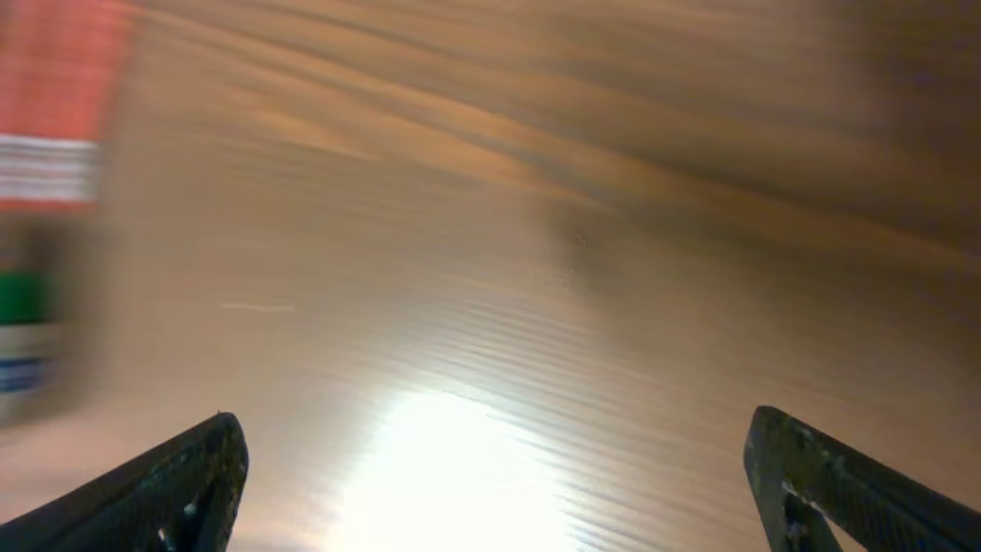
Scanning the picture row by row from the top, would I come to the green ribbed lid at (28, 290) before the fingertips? Yep.
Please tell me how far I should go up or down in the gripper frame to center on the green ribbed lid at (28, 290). In the gripper's frame, the vertical correction needed to align with the green ribbed lid at (28, 290) is 4.7 centimetres down.
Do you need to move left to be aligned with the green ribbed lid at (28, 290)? Yep
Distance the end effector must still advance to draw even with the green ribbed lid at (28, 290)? Only counting the approach direction, the green ribbed lid at (28, 290) is forward of the fingertip plane by 16.4 centimetres.
